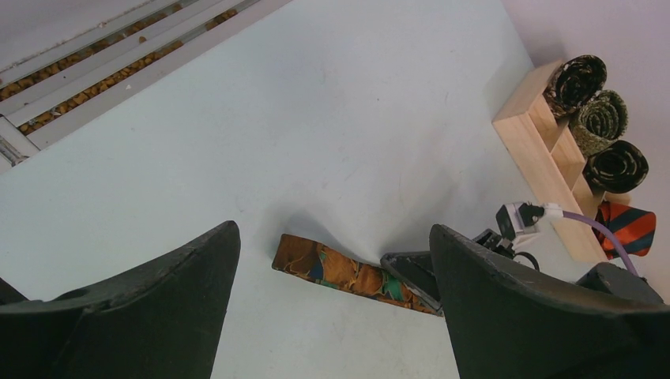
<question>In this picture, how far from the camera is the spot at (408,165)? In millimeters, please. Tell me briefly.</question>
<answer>425 millimetres from the camera.</answer>
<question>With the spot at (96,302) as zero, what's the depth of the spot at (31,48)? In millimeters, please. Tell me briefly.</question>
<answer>Estimated 198 millimetres.</answer>
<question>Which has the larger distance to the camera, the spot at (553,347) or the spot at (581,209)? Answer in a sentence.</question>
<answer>My answer is the spot at (581,209).</answer>
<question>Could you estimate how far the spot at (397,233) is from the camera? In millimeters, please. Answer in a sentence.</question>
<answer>Its depth is about 409 millimetres.</answer>
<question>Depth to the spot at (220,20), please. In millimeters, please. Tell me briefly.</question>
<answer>Maybe 341 millimetres.</answer>
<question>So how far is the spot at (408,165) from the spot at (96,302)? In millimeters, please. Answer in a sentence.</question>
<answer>They're about 389 millimetres apart.</answer>
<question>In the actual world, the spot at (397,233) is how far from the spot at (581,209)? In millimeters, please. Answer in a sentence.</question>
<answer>That's roughly 326 millimetres.</answer>
